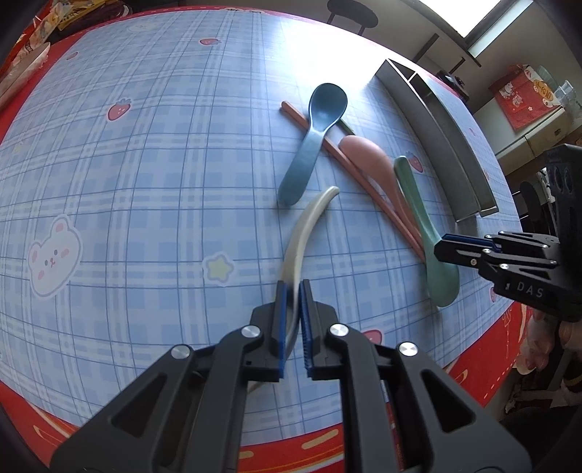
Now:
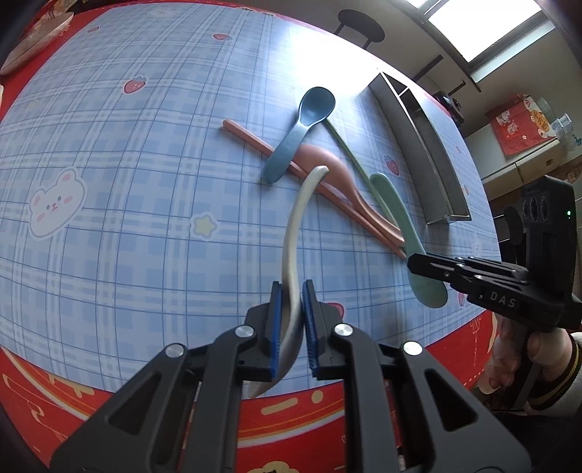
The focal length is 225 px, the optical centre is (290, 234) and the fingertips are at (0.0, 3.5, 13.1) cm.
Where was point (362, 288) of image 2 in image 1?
[399, 309]
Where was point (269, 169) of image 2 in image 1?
[286, 189]
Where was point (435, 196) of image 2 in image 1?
[462, 191]
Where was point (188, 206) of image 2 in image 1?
[197, 247]
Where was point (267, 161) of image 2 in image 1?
[282, 179]
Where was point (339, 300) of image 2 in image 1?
[376, 326]
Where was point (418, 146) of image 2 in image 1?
[438, 136]
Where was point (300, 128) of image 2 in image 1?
[314, 136]
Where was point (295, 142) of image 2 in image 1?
[311, 154]
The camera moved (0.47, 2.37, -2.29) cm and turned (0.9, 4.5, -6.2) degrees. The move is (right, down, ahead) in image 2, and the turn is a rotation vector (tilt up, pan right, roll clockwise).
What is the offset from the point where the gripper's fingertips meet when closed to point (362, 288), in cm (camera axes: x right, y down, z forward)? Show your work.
Match in image 1: (399, 309)
Lens distortion: too large to triangulate
Depth by eye ≈ 19.0 cm
Right of the camera ≈ 6.5 cm
Down from the camera ≈ 4.9 cm
From the fingertips = (right, down, depth) - fingertips = (6.5, 4.9, 19.0) - (0.0, 3.5, 13.1) = (6.5, 1.4, 5.9) cm
Is that point where the fingertips would close? no
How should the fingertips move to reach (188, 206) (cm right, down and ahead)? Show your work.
Match in image 1: (197, 247)
Lens distortion: too large to triangulate
Depth by eye ≈ 14.8 cm
Right of the camera ≈ -7.3 cm
Down from the camera ≈ -2.0 cm
From the fingertips = (right, down, depth) - fingertips = (-7.3, -2.0, 14.8) - (0.0, 3.5, 13.1) = (-7.3, -5.5, 1.7) cm
Is that point where the fingertips would close? no
